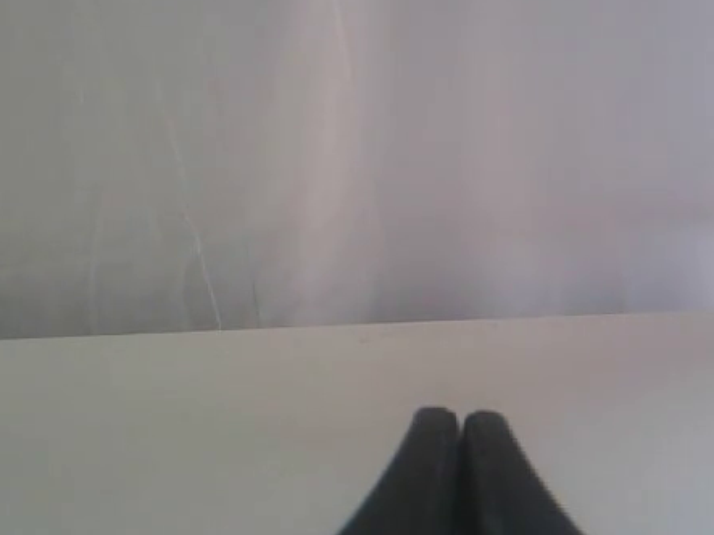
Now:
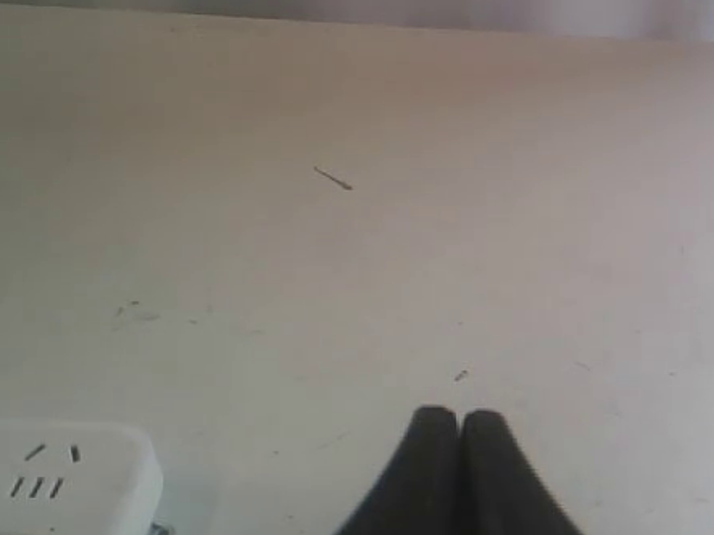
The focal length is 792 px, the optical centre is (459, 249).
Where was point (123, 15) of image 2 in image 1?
[319, 332]
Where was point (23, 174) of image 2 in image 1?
[241, 495]
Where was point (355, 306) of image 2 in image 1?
out of view
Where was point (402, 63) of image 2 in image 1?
[567, 355]
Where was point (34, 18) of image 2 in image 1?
[247, 343]
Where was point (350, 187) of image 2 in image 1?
hidden
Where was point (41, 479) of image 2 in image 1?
out of view
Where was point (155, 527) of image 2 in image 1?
out of view
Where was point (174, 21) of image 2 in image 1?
[362, 333]
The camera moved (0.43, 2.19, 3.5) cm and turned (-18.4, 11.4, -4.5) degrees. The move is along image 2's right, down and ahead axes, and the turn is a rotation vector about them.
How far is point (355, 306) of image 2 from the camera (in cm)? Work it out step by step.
In image 1: out of view, so can't triangulate
Depth by eye ~ 38.0 cm
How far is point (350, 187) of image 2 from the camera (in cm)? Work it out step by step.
In image 1: hidden, so can't triangulate
Depth by eye ~ 47.5 cm
